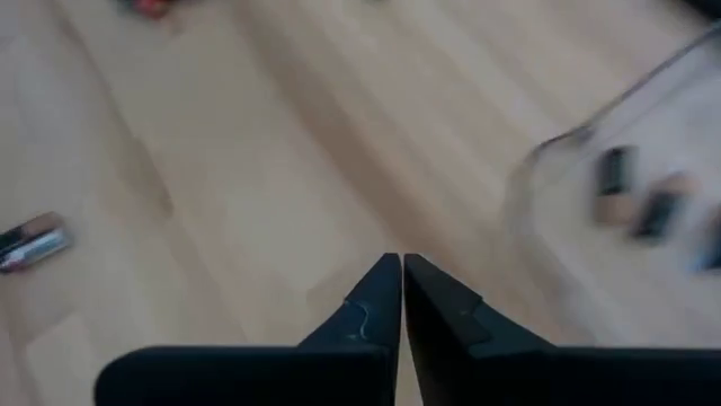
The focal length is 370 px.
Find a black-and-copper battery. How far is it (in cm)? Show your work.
Position in the image: (38, 237)
Edge pixels: (21, 224), (38, 260)
Size in the image = sqrt((38 - 21)^2 + (260 - 224)^2) = 40 px
True size: about 2.9 cm
Distance from the camera = focal length * true size / size in the image = 370 * 2.9 / 40 = 26.8 cm
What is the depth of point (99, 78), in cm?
30.3
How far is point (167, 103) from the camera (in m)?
0.288
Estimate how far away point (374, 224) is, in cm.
24.3
